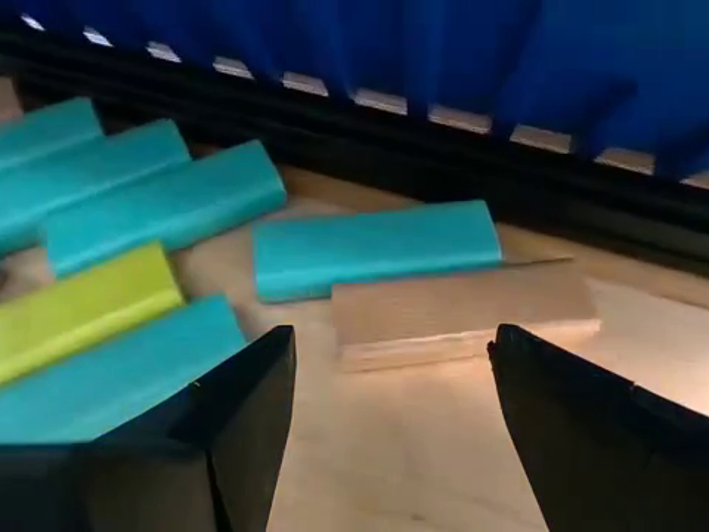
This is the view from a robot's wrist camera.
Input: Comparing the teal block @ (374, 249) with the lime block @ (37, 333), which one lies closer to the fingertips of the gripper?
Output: teal block
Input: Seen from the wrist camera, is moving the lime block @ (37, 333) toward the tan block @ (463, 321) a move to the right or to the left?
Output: right
